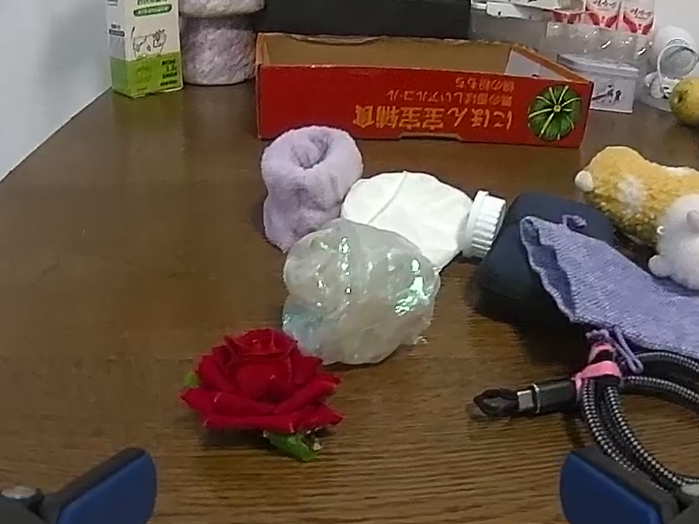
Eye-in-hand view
The red box at (x=388, y=89) has a depth from the camera of 0.556 meters.
The width across the red fabric rose at (x=256, y=381) works out to 0.053 meters.
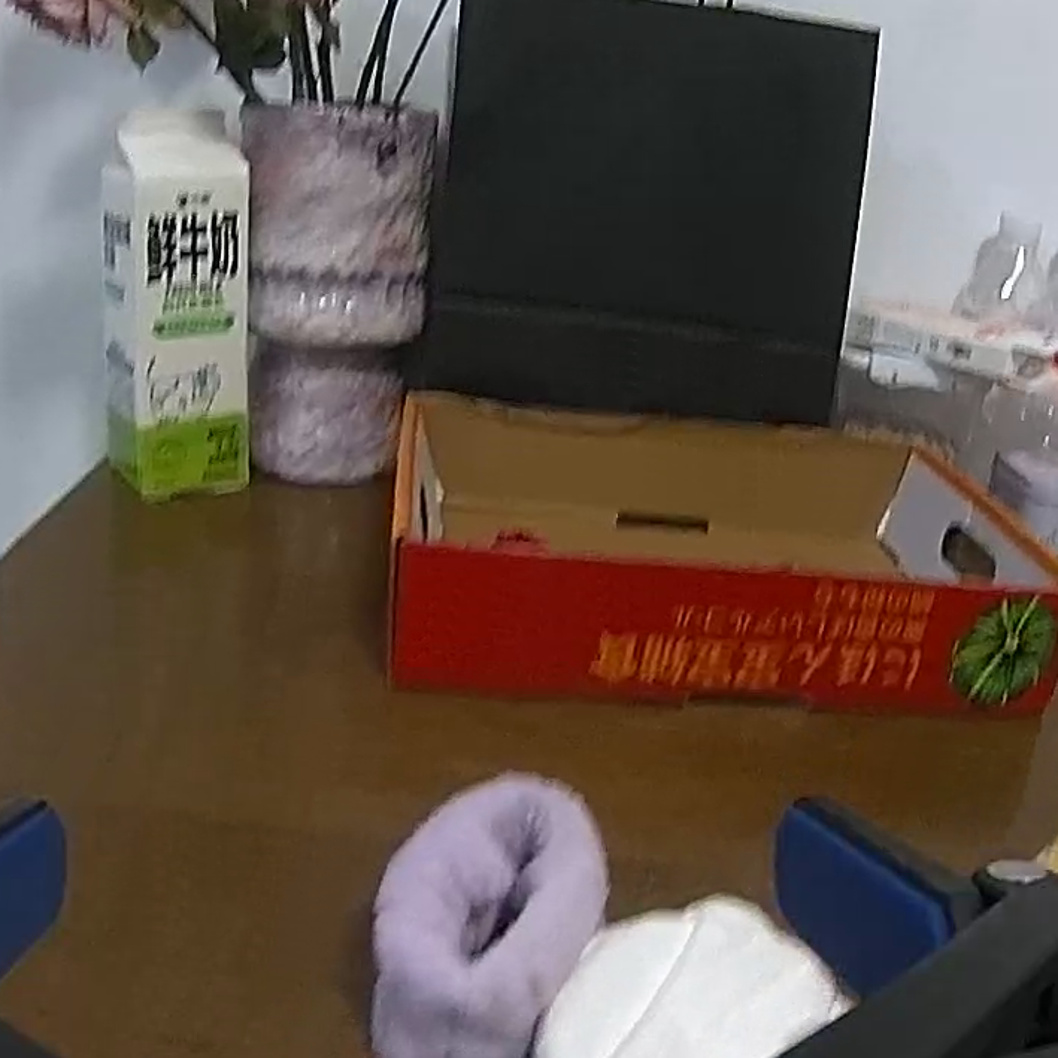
The milk carton at (x=175, y=175) has a depth from the camera of 0.608 meters.
The width across the milk carton at (x=175, y=175) works out to 0.087 meters.
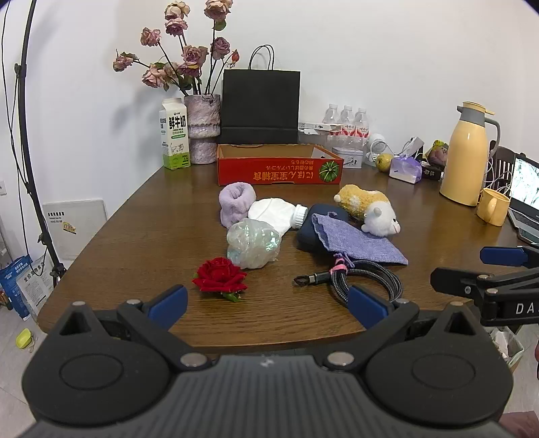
The red box at (x=261, y=163) has a depth from the camera of 0.600 meters.
The width across the plastic wrap at (x=253, y=241) works out to 0.064 meters.
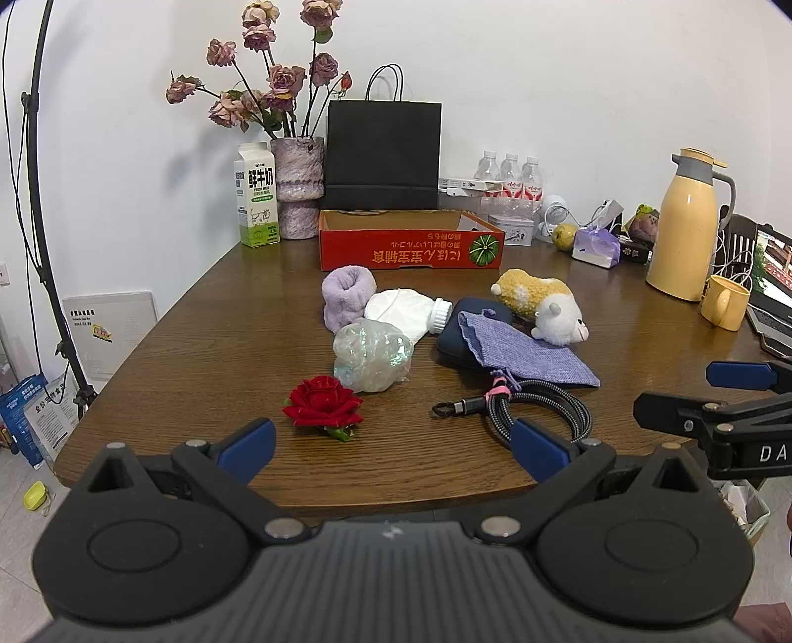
The red fabric rose at (x=320, y=400) has a depth from the camera of 0.262 meters.
